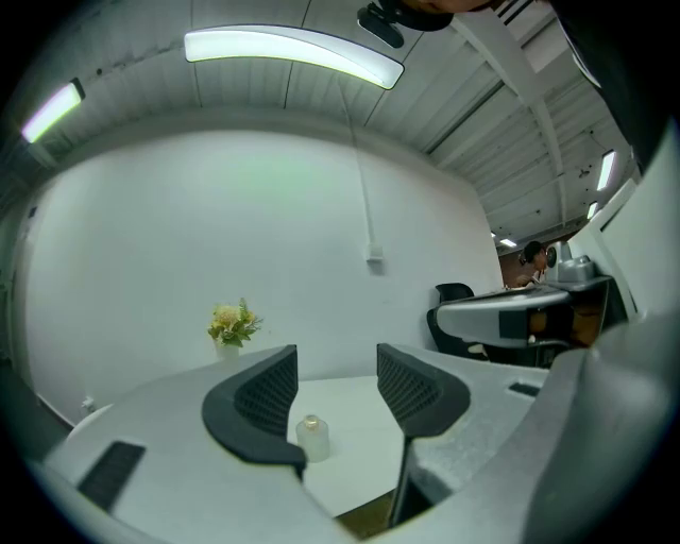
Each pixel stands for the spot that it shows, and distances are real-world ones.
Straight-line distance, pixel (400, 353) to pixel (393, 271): 82.9 cm.
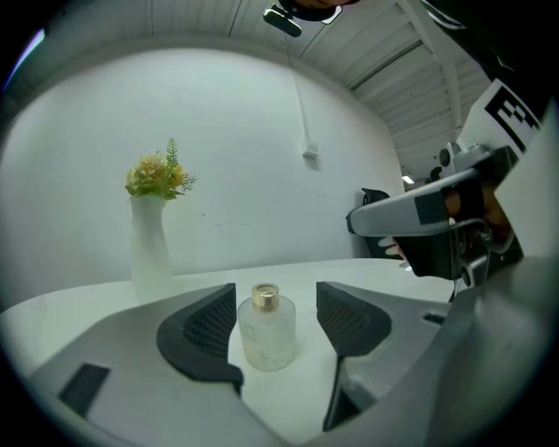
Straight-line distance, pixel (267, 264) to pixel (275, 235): 13.1 cm.
